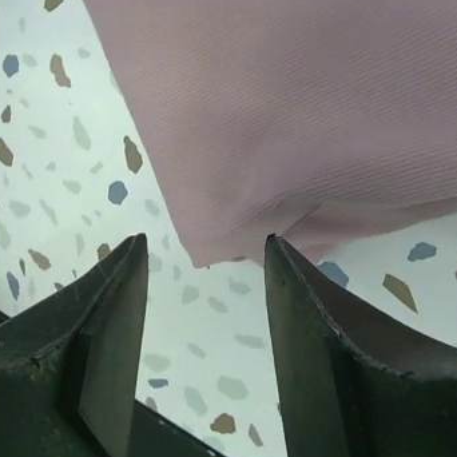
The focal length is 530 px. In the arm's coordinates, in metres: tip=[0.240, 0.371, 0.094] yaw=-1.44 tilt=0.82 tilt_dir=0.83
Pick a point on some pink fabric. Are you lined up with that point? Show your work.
Pink fabric: at (352, 43)
Going straight down, the gripper lands at: (285, 203)
Offset right in the image ~ 0.015 m
Offset up in the image ~ 0.055 m
Image right, in the arm's axes = (cos(yaw), sin(yaw)) = (cos(-1.44), sin(-1.44)) = (0.130, -0.991)
Image up, in the arm's axes = (-sin(yaw), cos(yaw)) = (0.991, 0.130)
Move = offset right * image right + offset up * image up = 0.015 * (0.130, -0.991) + 0.055 * (0.991, 0.130) = (0.056, -0.008) m
Target = tip + move = (0.240, 0.371) + (0.056, -0.008) = (0.296, 0.363) m
Length of the move = sqrt(0.056**2 + (-0.008)**2) = 0.057 m
Lined up (within 0.02 m)? 0.057 >= 0.02, so no
